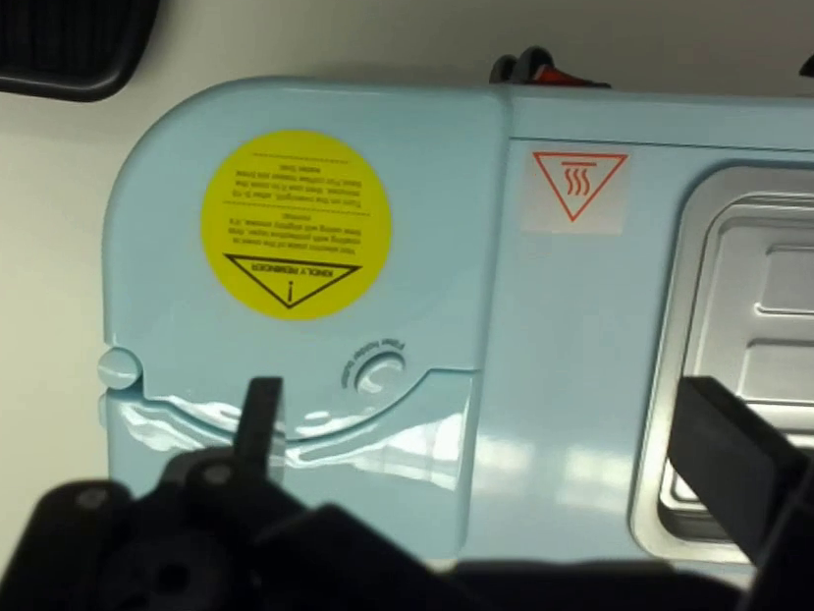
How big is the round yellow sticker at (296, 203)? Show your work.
True size ≈ 6.4 cm
Edge pixels: (296, 130), (296, 319)
Size in pixels = 319 - 130 = 189 px
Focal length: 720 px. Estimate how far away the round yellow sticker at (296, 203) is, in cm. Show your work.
Depth = focal length · true size / size in pixels = 720 · 6.4 / 189 = 24.4 cm
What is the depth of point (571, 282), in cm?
25.2
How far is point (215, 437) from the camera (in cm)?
26.5
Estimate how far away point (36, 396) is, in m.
0.485
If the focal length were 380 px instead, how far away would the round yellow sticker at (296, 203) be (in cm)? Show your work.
Depth = focal length · true size / size in pixels = 380 · 6.4 / 189 = 12.9 cm
